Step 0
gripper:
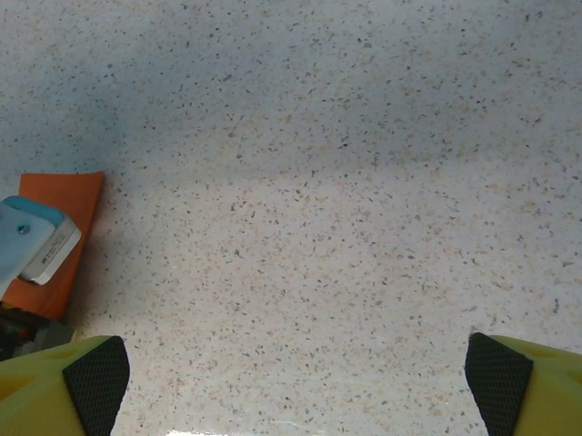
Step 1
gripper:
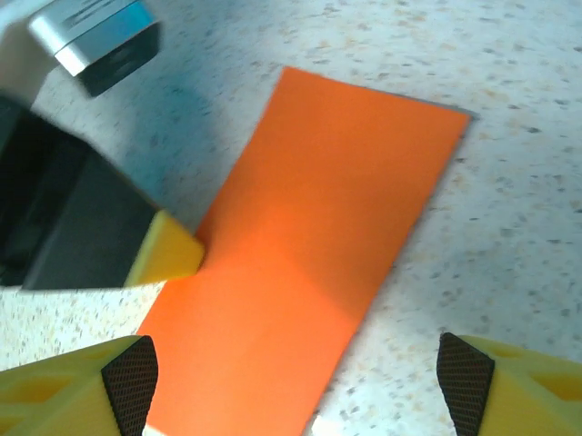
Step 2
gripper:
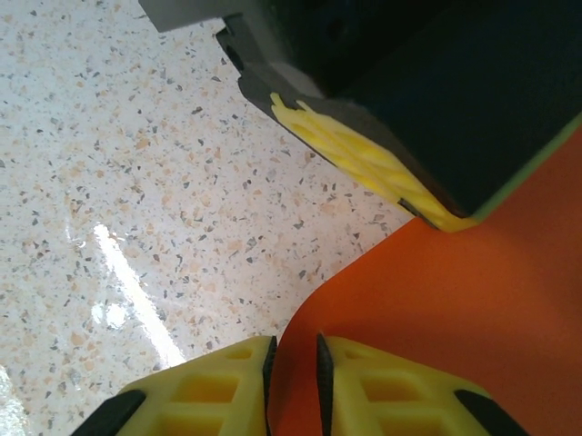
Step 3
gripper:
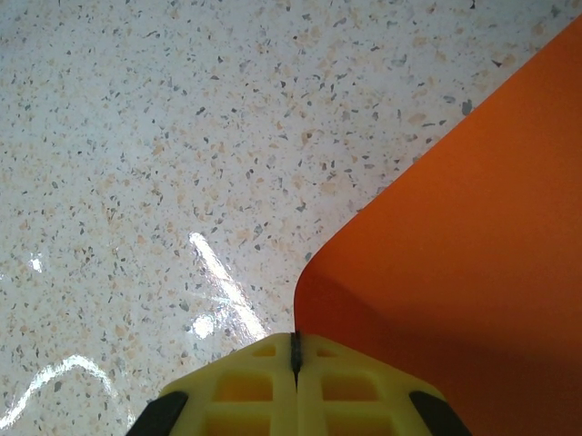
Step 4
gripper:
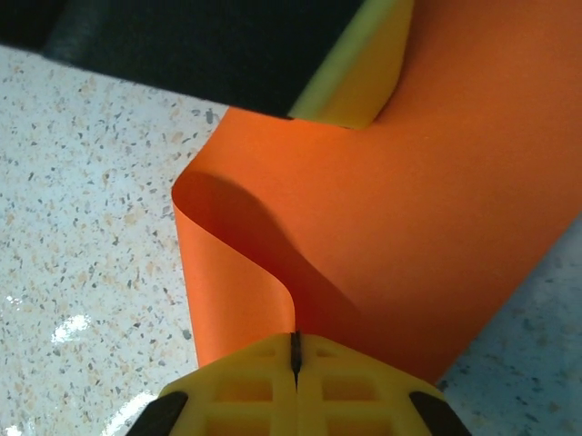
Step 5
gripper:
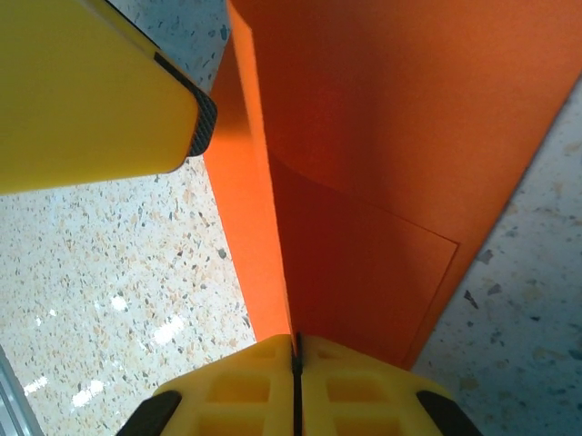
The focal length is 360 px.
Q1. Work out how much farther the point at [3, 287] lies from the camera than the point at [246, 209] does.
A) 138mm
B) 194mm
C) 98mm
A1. A

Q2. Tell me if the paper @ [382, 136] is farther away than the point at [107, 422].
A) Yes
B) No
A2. B

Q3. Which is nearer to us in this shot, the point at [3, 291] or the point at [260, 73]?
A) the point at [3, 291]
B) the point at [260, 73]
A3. B

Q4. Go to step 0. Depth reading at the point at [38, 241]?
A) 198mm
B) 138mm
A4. A

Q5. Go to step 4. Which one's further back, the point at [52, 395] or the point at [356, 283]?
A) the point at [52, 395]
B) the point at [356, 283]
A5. A

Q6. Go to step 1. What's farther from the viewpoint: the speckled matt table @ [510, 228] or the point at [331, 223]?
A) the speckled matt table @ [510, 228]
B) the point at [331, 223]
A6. B

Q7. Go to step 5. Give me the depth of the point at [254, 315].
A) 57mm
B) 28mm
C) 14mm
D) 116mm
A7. D

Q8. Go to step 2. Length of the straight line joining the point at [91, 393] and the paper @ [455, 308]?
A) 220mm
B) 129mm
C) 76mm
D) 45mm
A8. B

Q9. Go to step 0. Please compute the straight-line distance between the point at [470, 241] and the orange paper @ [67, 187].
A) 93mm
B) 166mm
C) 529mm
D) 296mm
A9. D

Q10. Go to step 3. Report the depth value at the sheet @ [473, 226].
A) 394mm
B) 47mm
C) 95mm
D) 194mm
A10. C

